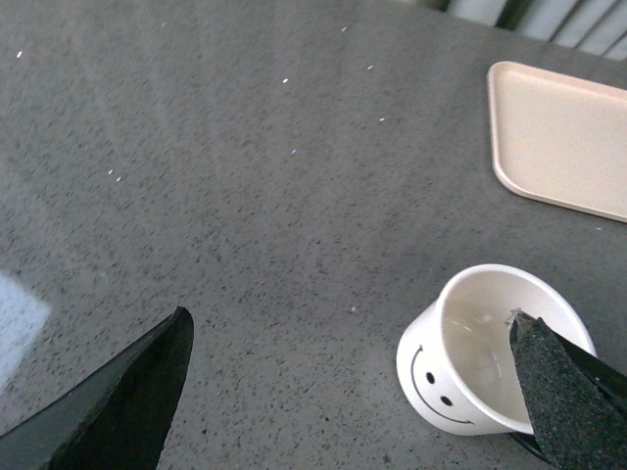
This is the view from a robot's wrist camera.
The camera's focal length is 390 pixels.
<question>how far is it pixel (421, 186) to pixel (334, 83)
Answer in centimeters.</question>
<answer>They're about 15.7 cm apart.</answer>
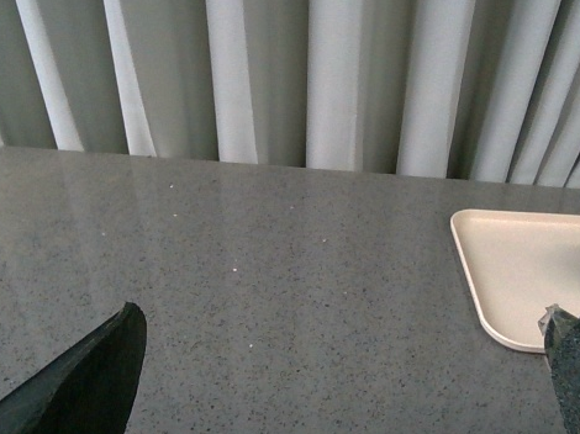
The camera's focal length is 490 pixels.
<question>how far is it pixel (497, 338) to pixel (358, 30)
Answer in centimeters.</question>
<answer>They're about 38.6 cm apart.</answer>
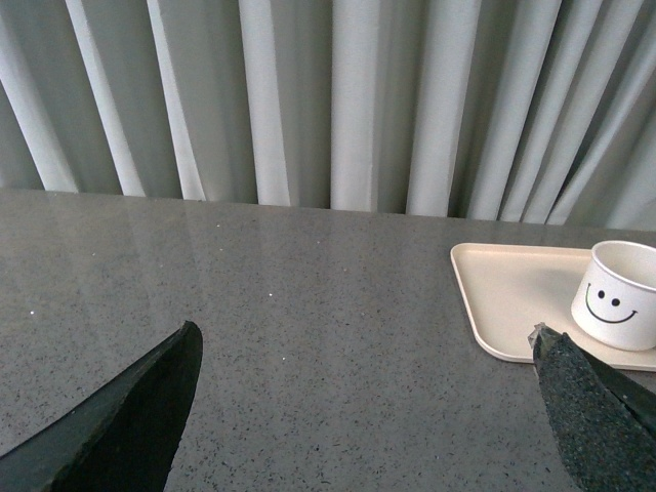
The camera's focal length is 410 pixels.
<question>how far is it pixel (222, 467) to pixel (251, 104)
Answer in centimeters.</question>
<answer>They're about 49.8 cm apart.</answer>
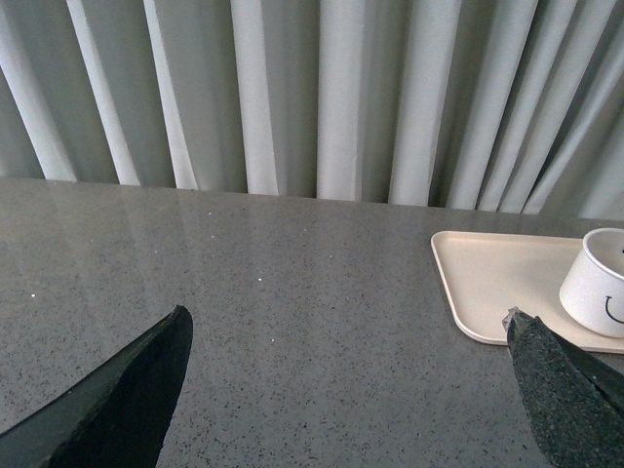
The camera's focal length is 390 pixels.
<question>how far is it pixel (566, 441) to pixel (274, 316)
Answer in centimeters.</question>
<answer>They're about 37.7 cm apart.</answer>
